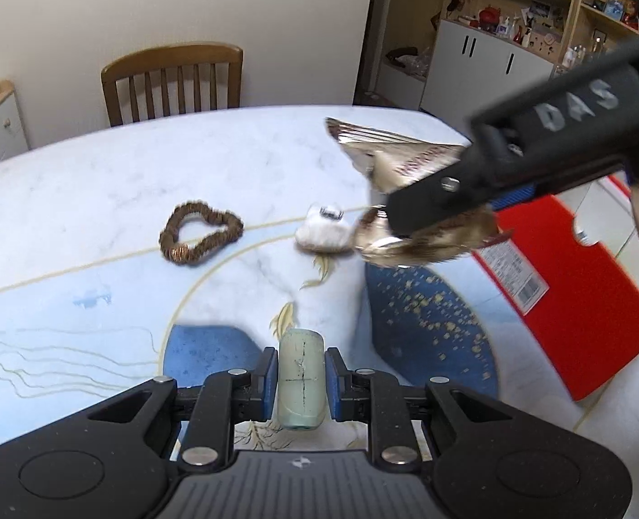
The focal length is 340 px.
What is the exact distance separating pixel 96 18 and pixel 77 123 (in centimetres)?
37.3

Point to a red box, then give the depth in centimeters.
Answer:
[576,290], 21.3 centimeters

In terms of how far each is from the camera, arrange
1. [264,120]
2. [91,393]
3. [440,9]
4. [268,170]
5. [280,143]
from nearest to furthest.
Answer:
[91,393] < [268,170] < [280,143] < [264,120] < [440,9]

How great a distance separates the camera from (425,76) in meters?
2.348

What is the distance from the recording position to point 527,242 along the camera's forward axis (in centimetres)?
25.6

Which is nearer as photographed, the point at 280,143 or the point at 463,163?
the point at 463,163

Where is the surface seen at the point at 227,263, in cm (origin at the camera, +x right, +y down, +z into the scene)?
(-7.5, 0.3, 27.1)

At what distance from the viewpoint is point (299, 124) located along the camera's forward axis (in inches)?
19.22

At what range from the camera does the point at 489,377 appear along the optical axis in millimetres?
226

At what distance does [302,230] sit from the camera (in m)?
0.284

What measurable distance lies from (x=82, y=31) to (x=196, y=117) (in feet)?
2.439

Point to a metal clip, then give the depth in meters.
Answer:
(331,213), 0.290 meters

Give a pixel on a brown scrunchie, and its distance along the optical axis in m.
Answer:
(199, 238), 0.287 m

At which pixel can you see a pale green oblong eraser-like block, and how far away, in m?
[302,380], 0.135 m

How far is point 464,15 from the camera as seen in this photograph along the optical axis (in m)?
1.920

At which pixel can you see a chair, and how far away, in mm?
(171, 85), 933 mm

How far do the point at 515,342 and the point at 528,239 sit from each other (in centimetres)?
8.9

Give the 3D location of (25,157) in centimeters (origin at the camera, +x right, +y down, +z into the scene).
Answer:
(-45.4, -16.8, 36.6)

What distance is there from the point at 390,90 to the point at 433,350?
118.32 inches

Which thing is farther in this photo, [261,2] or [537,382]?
[261,2]

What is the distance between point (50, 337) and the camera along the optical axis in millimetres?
192

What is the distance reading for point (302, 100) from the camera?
124.2cm
